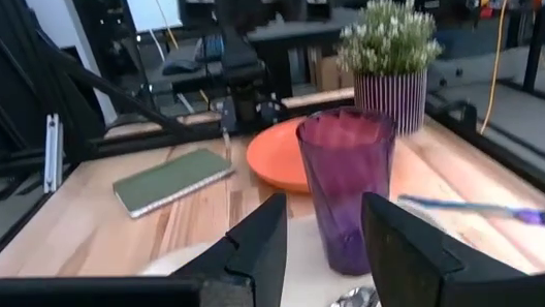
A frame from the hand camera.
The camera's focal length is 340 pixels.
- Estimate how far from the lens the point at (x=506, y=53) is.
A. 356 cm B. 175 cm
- A.
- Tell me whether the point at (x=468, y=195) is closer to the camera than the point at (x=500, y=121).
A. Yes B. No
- A.
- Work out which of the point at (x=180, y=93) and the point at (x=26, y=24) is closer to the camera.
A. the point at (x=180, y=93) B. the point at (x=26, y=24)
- B.
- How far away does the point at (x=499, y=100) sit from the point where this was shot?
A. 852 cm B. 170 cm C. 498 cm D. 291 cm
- D.
